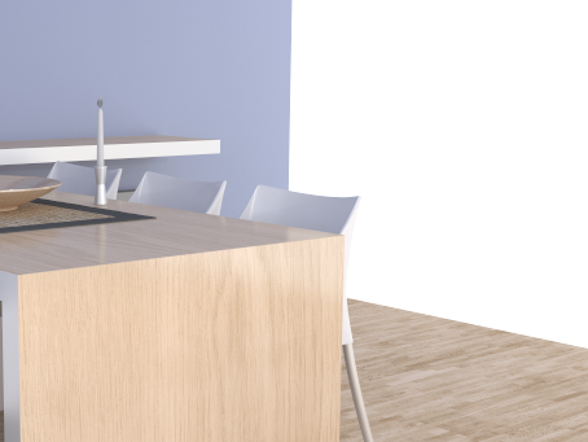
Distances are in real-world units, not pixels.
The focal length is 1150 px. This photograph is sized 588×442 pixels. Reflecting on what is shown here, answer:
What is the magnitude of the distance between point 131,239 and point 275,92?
322cm

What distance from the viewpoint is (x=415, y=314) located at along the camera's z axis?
5.58 meters

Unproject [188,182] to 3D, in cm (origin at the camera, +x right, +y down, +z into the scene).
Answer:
(-37, -14, 400)

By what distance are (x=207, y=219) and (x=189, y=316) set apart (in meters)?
0.66

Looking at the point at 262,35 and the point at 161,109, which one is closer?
the point at 161,109

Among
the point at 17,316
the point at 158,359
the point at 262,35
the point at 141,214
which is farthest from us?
the point at 262,35

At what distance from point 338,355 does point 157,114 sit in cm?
268

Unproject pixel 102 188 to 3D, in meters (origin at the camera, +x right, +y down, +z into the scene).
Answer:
(-0.62, -0.11, 3.68)

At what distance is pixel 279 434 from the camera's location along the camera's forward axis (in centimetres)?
299

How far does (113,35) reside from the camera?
5299 mm

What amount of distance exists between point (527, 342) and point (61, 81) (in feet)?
7.72

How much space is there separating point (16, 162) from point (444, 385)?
6.12 ft

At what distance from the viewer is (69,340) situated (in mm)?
2497

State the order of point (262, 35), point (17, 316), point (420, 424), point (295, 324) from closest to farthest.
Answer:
1. point (17, 316)
2. point (295, 324)
3. point (420, 424)
4. point (262, 35)

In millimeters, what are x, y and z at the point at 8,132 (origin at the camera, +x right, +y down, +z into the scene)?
(-1253, -388, 4958)

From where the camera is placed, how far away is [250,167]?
5989mm

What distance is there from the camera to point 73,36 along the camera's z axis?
5.14 metres

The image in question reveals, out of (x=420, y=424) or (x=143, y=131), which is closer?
(x=420, y=424)

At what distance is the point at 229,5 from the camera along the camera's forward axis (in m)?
5.77

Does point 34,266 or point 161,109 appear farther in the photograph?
point 161,109

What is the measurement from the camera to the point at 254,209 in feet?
12.0

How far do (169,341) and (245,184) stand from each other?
331cm

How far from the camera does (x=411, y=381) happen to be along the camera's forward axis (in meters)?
4.36
